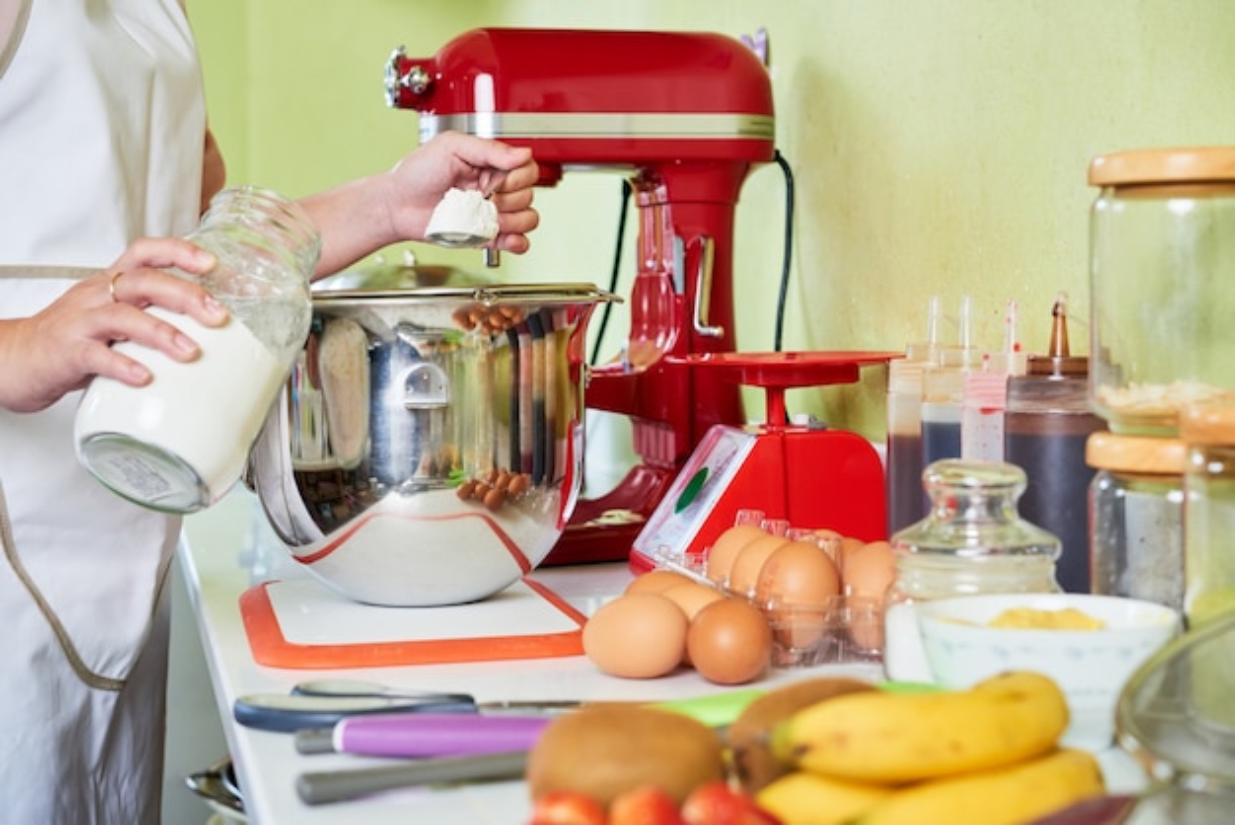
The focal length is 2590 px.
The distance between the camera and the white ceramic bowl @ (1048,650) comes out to 1.32 metres.
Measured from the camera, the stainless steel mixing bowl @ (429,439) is 1.76 metres away.
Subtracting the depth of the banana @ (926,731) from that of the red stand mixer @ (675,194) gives 0.98 metres.
